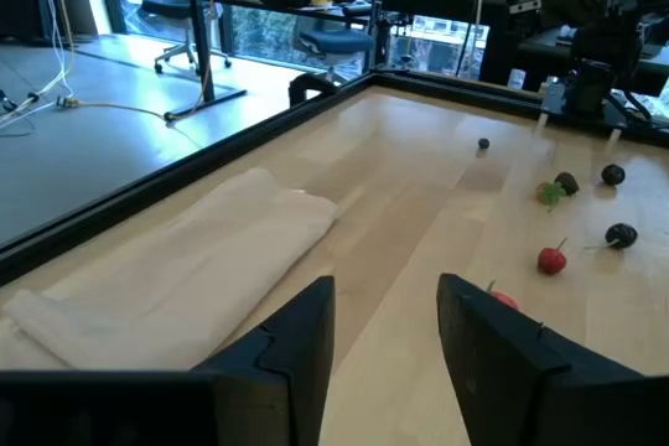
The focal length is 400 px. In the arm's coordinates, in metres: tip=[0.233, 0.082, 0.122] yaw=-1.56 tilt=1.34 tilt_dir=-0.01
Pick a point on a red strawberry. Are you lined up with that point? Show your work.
Red strawberry: pixel (551, 260)
Spot straight below the gripper: below the image
Offset right in the image: about 0.170 m
Offset up in the image: about 0.186 m
Image right, in the arm's axes = (cos(yaw), sin(yaw)) = (cos(-1.56), sin(-1.56)) = (0.011, -1.000)
Image up, in the arm's axes = (-sin(yaw), cos(yaw)) = (1.000, 0.011)
Move = offset right * image right + offset up * image up = 0.170 * (0.011, -1.000) + 0.186 * (1.000, 0.011) = (0.188, -0.168) m
New position = tip + move = (0.233, 0.082) + (0.188, -0.168) = (0.421, -0.086) m
Length of the move = sqrt(0.188^2 + (-0.168)^2) = 0.252 m
Lined up (within 0.02 m)? 0.252 >= 0.02, so no
